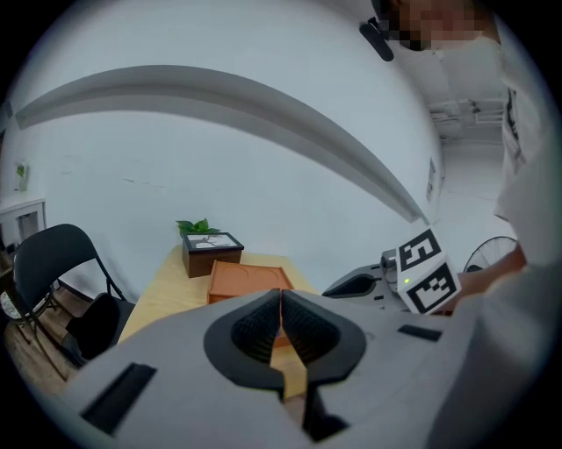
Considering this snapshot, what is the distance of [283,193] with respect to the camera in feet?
2.265

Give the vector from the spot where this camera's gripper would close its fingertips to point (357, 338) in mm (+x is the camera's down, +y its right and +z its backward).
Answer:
(-3, 26, 67)

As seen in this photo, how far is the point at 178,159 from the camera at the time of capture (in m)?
0.481

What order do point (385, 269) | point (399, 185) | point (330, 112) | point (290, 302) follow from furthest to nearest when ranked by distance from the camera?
point (399, 185)
point (330, 112)
point (385, 269)
point (290, 302)

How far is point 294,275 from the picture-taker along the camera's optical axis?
62.0 cm

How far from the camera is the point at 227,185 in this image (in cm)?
59.2

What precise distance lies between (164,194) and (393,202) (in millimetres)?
1754

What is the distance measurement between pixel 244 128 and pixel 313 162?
0.401 metres

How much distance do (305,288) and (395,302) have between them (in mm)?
458

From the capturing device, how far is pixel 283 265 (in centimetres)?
69.2

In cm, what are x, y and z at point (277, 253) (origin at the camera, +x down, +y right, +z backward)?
(17.2, -3.0, -78.0)

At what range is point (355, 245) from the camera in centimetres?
101.0

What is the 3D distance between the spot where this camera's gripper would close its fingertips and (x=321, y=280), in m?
1.013

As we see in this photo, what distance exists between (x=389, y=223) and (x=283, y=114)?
1343mm

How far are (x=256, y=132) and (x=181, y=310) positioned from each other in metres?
0.752

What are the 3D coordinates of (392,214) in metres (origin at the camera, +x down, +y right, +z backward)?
(-0.101, 1.128, -1.118)

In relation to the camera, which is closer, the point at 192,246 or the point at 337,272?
the point at 192,246

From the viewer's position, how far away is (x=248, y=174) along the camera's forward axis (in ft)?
1.996

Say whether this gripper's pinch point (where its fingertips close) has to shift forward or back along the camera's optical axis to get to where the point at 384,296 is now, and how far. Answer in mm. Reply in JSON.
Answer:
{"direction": "forward", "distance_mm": 28}

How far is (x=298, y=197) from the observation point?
2.379 ft

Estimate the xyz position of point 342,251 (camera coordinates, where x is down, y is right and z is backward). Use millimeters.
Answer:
(212, 476, -974)

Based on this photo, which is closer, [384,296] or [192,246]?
[384,296]

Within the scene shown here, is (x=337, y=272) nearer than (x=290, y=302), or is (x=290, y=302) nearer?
(x=290, y=302)

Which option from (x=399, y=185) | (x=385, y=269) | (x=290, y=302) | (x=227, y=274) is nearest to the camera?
(x=290, y=302)

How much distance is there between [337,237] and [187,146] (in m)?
1.043

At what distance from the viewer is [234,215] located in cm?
64.0

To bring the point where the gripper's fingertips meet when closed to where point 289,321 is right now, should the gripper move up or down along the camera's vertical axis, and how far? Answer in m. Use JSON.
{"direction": "down", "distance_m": 0.022}
